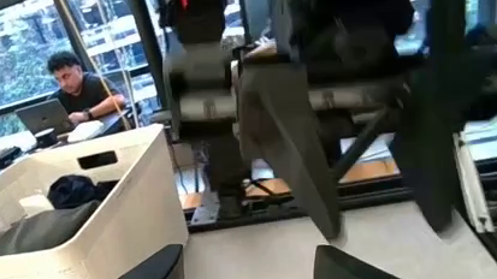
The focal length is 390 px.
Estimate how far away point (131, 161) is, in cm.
71.2
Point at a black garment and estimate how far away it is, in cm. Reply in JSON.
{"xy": [93, 95], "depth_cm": 250.4}
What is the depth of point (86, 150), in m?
0.725
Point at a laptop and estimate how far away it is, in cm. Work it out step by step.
Position in the image: (41, 116)
Endpoints: (26, 126), (66, 113)
Size in the image = sqrt((66 - 26)^2 + (126 - 113)^2) = 42 px
True size ≈ 25.4 cm
Depth = focal length * true size / size in the image = 390 * 25.4 / 42 = 235.9 cm
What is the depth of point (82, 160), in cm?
73.2
